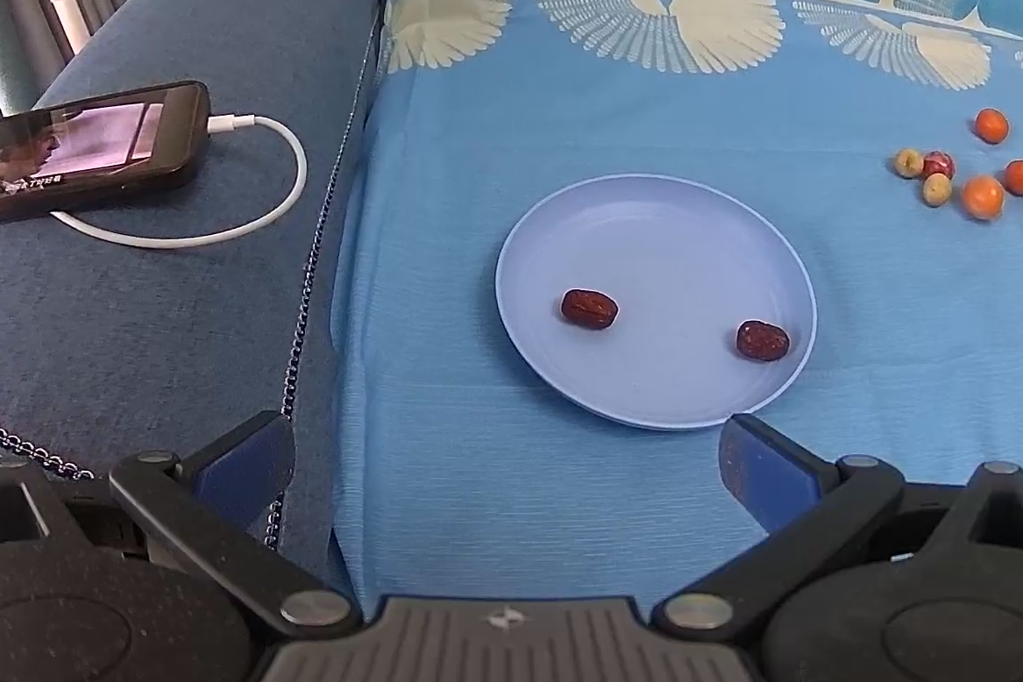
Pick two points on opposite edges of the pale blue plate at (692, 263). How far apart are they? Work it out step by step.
True size ≈ 19.9 cm
Opposite edges: (495, 276), (815, 329)
Apparent size = √((815 − 495)² + (329 − 276)²) = 324 px
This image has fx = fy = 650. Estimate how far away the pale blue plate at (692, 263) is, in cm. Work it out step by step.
Distance from the camera = focal length × true size ÷ apparent size = 650 × 19.9 ÷ 324 = 39.9 cm
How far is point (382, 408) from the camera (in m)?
0.348
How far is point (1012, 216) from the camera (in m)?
0.455
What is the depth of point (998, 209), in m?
0.438
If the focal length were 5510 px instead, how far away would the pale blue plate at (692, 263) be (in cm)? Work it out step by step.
Distance from the camera = focal length × true size ÷ apparent size = 5510 × 19.9 ÷ 324 = 338.4 cm
